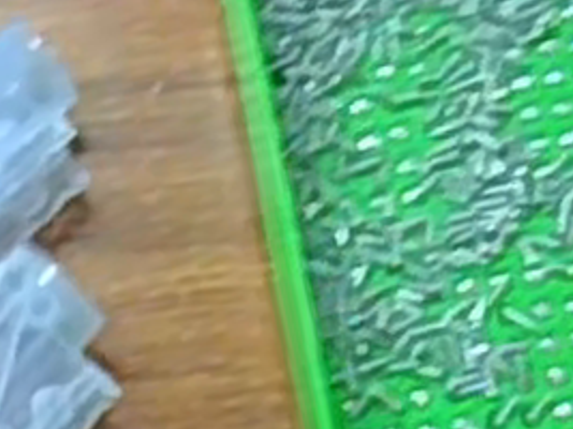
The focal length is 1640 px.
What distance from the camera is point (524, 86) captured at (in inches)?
14.19

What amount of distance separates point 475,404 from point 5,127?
0.111m

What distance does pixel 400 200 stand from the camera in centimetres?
35.0

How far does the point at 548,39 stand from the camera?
363mm

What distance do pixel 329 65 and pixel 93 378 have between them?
0.287 ft

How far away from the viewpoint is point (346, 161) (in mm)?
352

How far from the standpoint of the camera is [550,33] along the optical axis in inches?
14.32

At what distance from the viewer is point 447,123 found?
1.170 feet

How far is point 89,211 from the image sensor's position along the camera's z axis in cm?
36.0

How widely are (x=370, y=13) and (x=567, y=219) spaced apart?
6.1 centimetres

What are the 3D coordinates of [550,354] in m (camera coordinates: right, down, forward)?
(0.054, 0.029, 0.346)

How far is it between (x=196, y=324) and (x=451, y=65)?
0.256ft

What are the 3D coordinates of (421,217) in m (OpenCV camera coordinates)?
(0.028, 0.001, 0.350)

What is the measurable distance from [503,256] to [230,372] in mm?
62

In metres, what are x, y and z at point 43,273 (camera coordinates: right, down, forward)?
(-0.048, 0.012, 0.325)

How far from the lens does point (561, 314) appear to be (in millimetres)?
348

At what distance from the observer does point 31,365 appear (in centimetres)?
32.0
